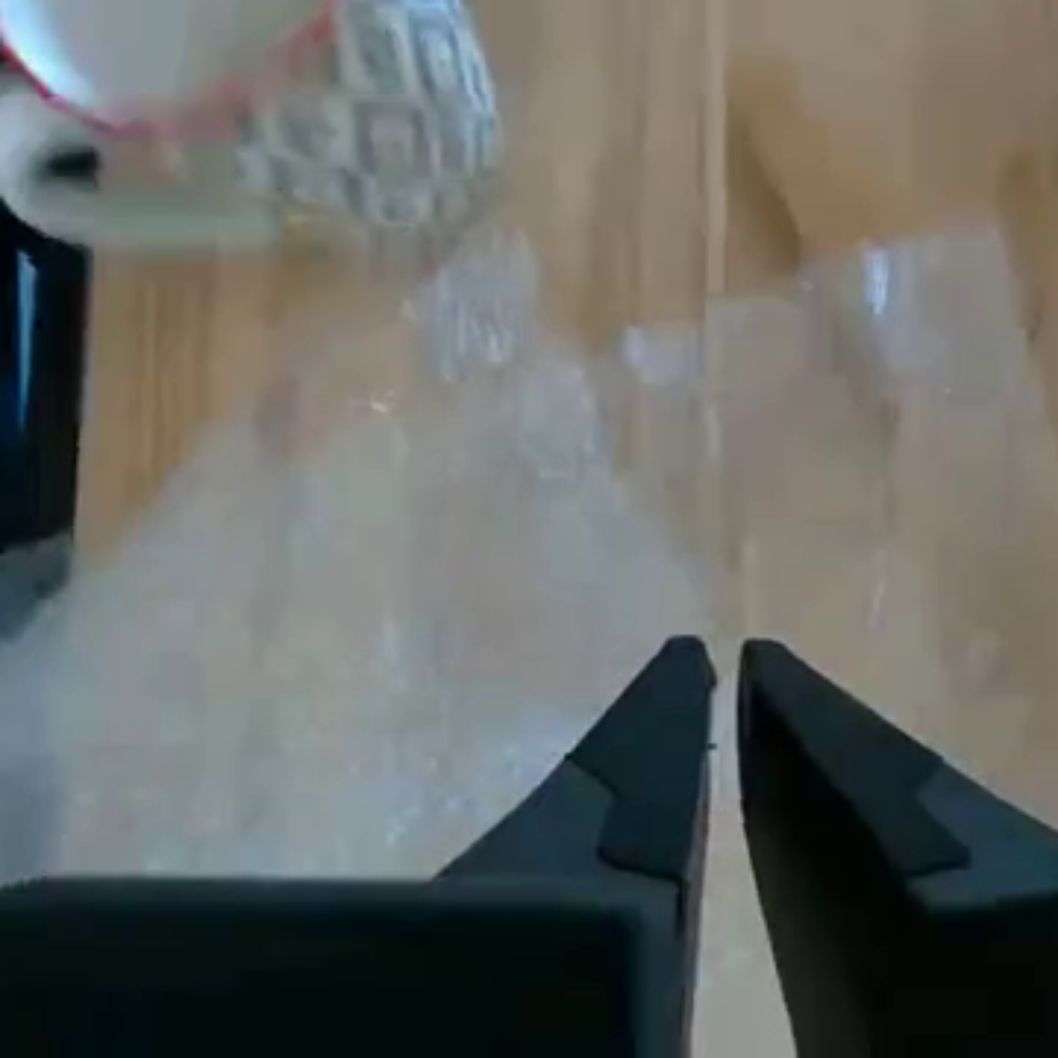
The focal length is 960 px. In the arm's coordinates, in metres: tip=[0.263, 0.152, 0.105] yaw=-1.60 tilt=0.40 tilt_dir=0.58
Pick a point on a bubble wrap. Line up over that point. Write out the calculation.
Bubble wrap: pixel (492, 504)
Where the gripper would land: (818, 606)
Offset right in the picture ≈ -0.074 m
Offset up in the picture ≈ 0.022 m
Picture right, in the arm's axes = (cos(yaw), sin(yaw)) = (cos(-1.60), sin(-1.60)) = (-0.029, -1.000)
Picture up, in the arm's axes = (-sin(yaw), cos(yaw)) = (1.000, -0.029)
Move = offset right * picture right + offset up * picture up = -0.074 * (-0.029, -1.000) + 0.022 * (1.000, -0.029) = (0.024, 0.073) m
New position = tip + move = (0.263, 0.152) + (0.024, 0.073) = (0.287, 0.225) m
Length of the move = sqrt(0.024^2 + 0.073^2) = 0.077 m
Lined up to begin with (within 0.02 m)? 0.077 >= 0.02, so no
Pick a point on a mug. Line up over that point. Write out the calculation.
Mug: pixel (374, 174)
Where the gripper would land: (818, 606)
Offset right in the picture ≈ -0.103 m
Offset up in the picture ≈ 0.099 m
Picture right, in the arm's axes = (cos(yaw), sin(yaw)) = (cos(-1.60), sin(-1.60)) = (-0.029, -1.000)
Picture up, in the arm's axes = (-sin(yaw), cos(yaw)) = (1.000, -0.029)
Move = offset right * picture right + offset up * picture up = -0.103 * (-0.029, -1.000) + 0.099 * (1.000, -0.029) = (0.102, 0.100) m
New position = tip + move = (0.263, 0.152) + (0.102, 0.100) = (0.365, 0.252) m
Length of the move = sqrt(0.102^2 + 0.100^2) = 0.143 m
Lined up to begin with (within 0.02 m)? 0.143 >= 0.02, so no
